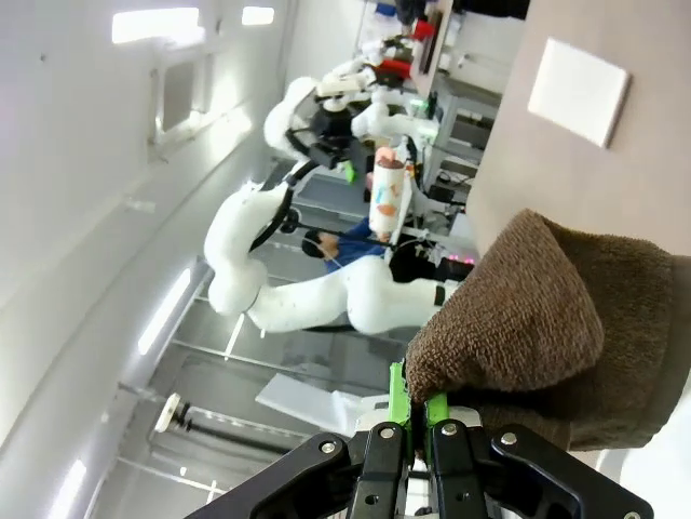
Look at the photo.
Is the camera more than 200 centimetres away from the spot at column 164, row 161? Answer in JSON. -> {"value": true}
Give me the range from the camera to the spot at column 55, row 362. Report lengths in cm. Answer in JSON. -> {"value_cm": 177}
Now determine: the spot at column 188, row 315 or the spot at column 576, row 481, which is farther from the camera? Answer in JSON. -> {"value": "spot at column 188, row 315"}
Ranking the spot at column 374, row 268 and the spot at column 85, row 145 by distance from the camera, which comes out farther? Answer in JSON. -> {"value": "spot at column 85, row 145"}
Find the distance between the spot at column 393, row 29 and the camera. Report lengths in cm. Answer in JSON. -> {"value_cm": 467}
Find the real distance, not the image one, between the spot at column 374, row 268 and the spot at column 576, row 481. Report lengths in cm. Answer in JSON. -> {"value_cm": 85}
